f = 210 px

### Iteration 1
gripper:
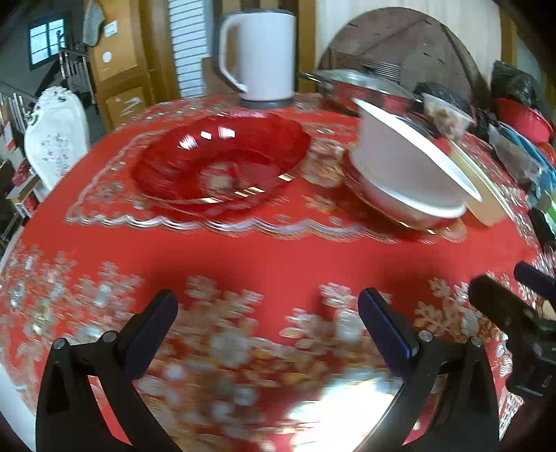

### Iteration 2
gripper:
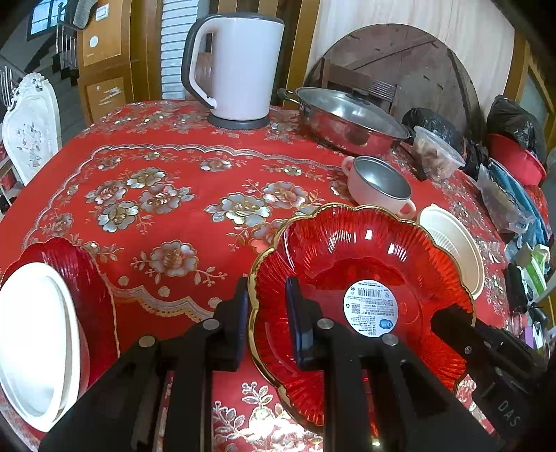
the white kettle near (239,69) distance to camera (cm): 31.2
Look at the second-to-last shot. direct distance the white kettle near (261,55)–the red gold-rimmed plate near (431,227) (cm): 43.9
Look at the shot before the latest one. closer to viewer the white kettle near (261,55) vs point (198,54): white kettle near (261,55)
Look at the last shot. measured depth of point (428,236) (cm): 13.9
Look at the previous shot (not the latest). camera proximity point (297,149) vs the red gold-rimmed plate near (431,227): red gold-rimmed plate near (431,227)
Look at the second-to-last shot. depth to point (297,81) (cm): 86.7
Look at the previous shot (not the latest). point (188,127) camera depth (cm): 25.4
